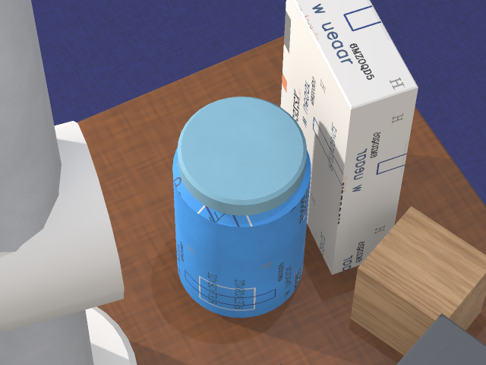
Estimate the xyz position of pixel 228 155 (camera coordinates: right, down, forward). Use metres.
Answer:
(-0.008, -0.015, 0.893)

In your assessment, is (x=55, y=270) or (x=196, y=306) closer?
(x=55, y=270)

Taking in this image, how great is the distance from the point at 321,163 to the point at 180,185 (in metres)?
0.090

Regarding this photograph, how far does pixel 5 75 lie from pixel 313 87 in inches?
10.79

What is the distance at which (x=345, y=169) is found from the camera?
905mm

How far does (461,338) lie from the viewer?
0.893 metres

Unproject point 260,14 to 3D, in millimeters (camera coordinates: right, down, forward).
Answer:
(24, -223, 2192)

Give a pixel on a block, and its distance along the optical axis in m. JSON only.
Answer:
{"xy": [418, 282], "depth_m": 0.932}

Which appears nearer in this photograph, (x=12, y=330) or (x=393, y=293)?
(x=12, y=330)

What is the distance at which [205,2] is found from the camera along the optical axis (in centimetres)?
220.2

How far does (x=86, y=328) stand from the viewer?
0.878m

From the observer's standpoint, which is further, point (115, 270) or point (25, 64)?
point (115, 270)

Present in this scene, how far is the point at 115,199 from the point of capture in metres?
1.033

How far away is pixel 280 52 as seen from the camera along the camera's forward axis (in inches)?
43.12

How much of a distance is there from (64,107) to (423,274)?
122.8cm

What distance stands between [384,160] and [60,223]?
0.230 m

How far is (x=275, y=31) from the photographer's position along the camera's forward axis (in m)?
2.177

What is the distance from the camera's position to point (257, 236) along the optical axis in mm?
902
